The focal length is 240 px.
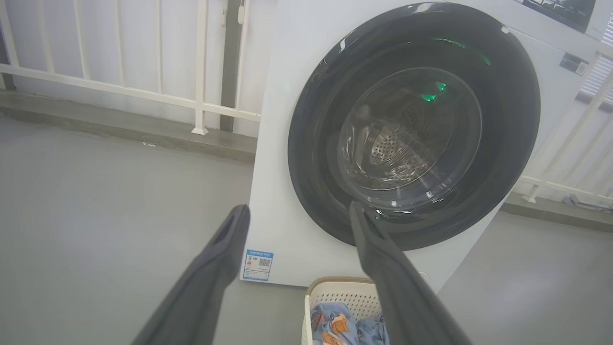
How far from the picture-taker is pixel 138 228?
71.4 centimetres

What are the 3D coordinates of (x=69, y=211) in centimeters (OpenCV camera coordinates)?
(-72.5, 14.3, 70.8)

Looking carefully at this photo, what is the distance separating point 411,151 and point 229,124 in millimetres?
972

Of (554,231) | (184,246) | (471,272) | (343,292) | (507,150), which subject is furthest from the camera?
(554,231)

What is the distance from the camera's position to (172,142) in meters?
1.15

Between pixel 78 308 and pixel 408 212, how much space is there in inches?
29.66

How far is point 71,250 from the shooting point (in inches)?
23.68

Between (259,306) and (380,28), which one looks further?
(259,306)

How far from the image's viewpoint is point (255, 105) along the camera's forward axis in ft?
3.81

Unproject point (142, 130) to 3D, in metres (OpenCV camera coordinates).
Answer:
(-0.784, -0.171, 1.141)

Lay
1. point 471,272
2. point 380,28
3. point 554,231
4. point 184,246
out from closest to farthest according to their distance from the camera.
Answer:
1. point 380,28
2. point 184,246
3. point 471,272
4. point 554,231

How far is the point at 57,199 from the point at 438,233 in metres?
1.12

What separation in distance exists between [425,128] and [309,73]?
27.6cm

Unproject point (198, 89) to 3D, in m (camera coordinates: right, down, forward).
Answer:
(-0.505, -0.358, 1.125)

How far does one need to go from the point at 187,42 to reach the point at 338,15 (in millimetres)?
951

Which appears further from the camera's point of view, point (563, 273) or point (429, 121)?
point (563, 273)

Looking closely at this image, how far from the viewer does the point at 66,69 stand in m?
1.08

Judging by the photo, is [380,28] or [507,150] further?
[507,150]

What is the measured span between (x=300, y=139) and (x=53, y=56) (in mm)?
1407

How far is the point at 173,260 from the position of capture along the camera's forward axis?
644 millimetres

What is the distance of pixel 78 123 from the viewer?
3.596 ft

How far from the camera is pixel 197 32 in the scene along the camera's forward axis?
1.01m

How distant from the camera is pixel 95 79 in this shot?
1.11 m
